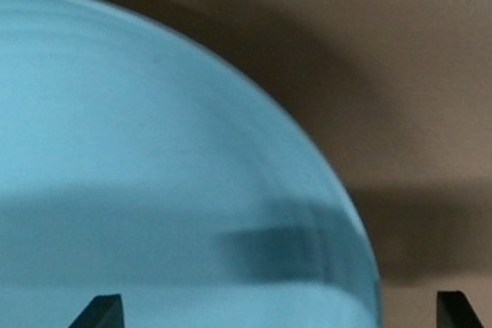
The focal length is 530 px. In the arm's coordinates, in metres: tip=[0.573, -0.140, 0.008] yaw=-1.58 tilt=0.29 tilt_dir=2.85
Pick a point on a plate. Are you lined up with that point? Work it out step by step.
Plate: at (82, 202)
Where the gripper would land: (284, 285)
Gap right in the picture ~ -0.063 m
Gap up in the picture ~ 0.026 m
Picture right, in the arm's axes = (cos(yaw), sin(yaw)) = (cos(-1.58), sin(-1.58)) = (-0.009, -1.000)
Picture up, in the arm's axes = (-sin(yaw), cos(yaw)) = (1.000, -0.009)
Move = gap right * picture right + gap up * picture up = -0.063 * (-0.009, -1.000) + 0.026 * (1.000, -0.009) = (0.027, 0.063) m
New position = tip + move = (0.573, -0.140) + (0.027, 0.063) = (0.600, -0.077) m
Distance to move = sqrt(0.027**2 + 0.063**2) = 0.069 m
Lined up (within 0.02 m)? 0.069 >= 0.02, so no
